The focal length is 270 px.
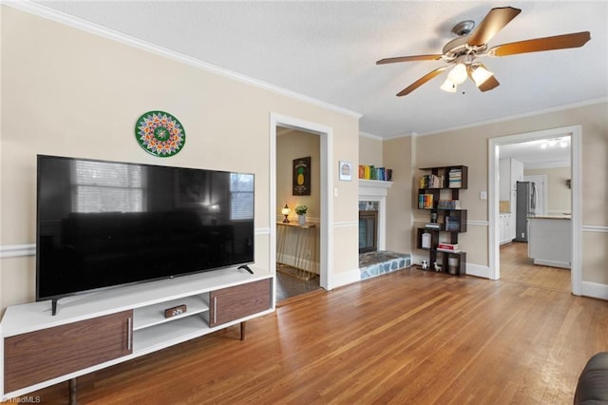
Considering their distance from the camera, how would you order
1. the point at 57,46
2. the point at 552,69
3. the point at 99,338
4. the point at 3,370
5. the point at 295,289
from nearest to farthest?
1. the point at 3,370
2. the point at 99,338
3. the point at 57,46
4. the point at 552,69
5. the point at 295,289

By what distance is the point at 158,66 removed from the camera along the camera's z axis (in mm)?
2277

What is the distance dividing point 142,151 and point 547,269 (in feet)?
20.6

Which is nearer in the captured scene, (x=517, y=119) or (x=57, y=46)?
(x=57, y=46)

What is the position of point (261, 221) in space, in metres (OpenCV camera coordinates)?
(-0.45, 0.21, 2.93)

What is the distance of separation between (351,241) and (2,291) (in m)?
3.38

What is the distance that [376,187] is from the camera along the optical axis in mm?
5109

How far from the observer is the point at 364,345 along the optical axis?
222 cm

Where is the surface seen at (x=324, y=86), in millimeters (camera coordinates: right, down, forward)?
(225, -1274, 3004)

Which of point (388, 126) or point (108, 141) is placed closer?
point (108, 141)

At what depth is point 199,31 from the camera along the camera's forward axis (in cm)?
204

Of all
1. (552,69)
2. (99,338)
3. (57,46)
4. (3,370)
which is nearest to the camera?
(3,370)

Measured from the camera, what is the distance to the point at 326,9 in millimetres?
1789

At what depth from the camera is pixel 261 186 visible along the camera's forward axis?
293cm

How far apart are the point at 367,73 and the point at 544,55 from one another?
1.47 metres

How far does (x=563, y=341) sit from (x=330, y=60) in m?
3.12

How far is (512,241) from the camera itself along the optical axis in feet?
25.0

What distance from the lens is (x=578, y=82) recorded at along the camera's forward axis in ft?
9.29

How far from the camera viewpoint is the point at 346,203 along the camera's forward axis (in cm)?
385

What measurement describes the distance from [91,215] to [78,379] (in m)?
1.10

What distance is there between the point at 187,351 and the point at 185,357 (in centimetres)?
9

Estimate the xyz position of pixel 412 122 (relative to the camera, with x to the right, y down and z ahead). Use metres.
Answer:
(1.72, -1.27, 4.30)

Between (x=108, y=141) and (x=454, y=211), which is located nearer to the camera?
(x=108, y=141)
